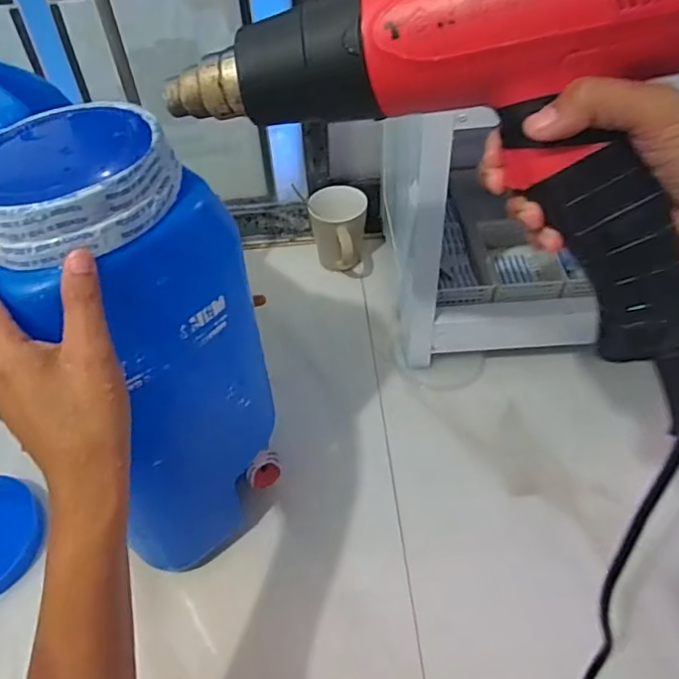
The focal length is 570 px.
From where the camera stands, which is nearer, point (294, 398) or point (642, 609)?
point (642, 609)

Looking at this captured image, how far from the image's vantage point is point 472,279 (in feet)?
2.304

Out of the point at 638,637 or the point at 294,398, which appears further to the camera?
the point at 294,398

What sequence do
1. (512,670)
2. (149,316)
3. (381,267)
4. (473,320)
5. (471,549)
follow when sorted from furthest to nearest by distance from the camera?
(381,267), (473,320), (471,549), (512,670), (149,316)

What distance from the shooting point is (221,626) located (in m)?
0.526

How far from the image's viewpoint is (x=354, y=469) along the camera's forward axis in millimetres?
621

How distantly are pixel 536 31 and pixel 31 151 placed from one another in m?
0.265

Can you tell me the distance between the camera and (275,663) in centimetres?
51.2

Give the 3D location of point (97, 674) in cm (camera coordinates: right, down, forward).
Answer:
(-11.9, 16.1, 28.2)

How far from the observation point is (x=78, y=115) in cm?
33.0

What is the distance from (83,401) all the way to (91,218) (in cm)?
9.2

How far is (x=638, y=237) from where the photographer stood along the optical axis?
0.259 metres

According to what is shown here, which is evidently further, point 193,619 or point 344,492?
point 344,492

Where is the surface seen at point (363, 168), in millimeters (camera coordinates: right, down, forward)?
(31, -253, 826)

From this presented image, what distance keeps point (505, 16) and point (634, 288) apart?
13.3cm

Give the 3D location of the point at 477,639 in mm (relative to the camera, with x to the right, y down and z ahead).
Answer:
(113, 253, 529)

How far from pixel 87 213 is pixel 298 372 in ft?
1.466

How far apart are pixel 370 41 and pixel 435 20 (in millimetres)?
29

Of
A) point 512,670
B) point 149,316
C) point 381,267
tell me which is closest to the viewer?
point 149,316

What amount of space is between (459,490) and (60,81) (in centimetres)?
65.9

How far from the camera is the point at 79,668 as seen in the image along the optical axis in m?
0.279

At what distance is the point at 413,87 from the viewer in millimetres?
258

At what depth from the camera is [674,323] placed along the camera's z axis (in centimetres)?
27.0
